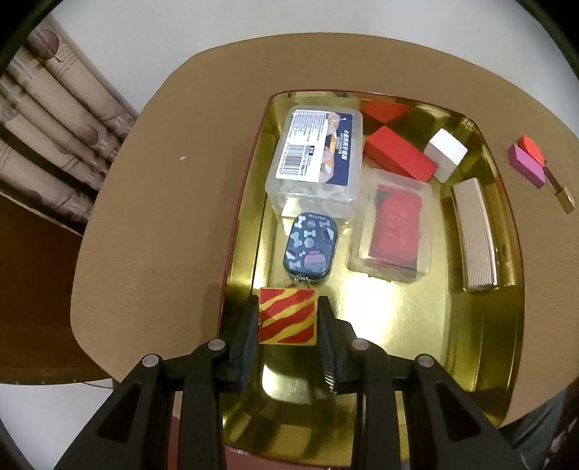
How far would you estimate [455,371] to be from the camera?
0.110m

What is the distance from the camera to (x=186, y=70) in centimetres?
30.0

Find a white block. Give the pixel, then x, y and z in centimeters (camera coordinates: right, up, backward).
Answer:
(445,153), at (12.3, 7.2, -13.2)

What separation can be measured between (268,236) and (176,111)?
25.2 cm

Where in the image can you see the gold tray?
(481, 347)

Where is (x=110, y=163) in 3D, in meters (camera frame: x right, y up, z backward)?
(-0.555, 0.255, -0.493)

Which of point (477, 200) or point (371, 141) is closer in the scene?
point (477, 200)

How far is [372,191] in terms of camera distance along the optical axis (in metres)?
0.141

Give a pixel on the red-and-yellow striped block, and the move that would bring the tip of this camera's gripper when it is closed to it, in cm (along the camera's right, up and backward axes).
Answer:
(288, 316), offset (0.0, -0.1, 2.2)

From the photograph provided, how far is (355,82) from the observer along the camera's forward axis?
225 millimetres

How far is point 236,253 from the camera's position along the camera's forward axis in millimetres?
112

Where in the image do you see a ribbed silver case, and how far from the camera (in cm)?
(474, 235), 11.6 cm

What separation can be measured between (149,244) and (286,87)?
241 mm

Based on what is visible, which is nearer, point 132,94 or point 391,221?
point 391,221

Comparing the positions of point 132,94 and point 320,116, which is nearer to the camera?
point 320,116

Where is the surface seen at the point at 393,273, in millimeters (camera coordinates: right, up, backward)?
(68, -18, -132)

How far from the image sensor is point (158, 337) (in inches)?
6.08

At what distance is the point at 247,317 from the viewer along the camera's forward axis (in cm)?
9.5

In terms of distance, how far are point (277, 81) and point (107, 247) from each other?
298mm

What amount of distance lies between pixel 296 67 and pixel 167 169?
230 mm

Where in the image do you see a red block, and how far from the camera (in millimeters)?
(398, 153), 150 millimeters

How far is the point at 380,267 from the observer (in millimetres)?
132

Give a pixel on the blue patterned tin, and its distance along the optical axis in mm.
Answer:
[311,246], 129 mm
